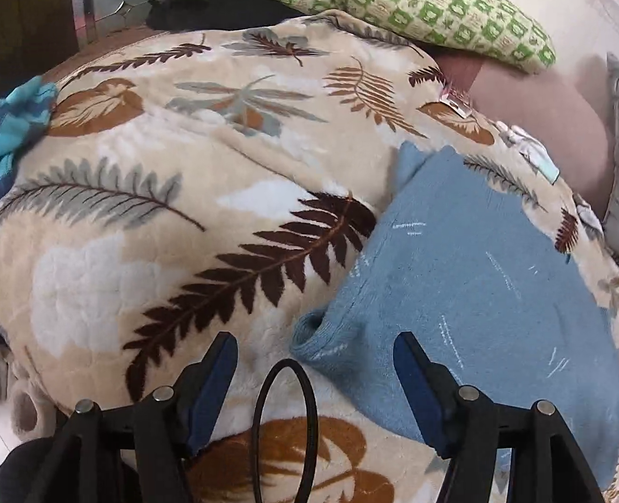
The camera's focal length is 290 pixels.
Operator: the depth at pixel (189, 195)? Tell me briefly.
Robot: Looks like 20.5 centimeters.
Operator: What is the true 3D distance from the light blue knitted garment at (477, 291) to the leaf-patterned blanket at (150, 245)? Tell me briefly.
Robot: Just about 26.5 centimeters.
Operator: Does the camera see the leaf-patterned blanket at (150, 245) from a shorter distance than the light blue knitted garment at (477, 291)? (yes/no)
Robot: yes
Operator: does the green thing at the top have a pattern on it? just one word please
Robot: yes
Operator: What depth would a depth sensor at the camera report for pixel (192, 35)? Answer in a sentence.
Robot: It's roughly 35.4 centimeters from the lens.
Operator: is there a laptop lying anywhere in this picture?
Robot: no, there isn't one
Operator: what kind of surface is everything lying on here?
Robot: it's a soft cream blanket printed with brown and grey leaves.
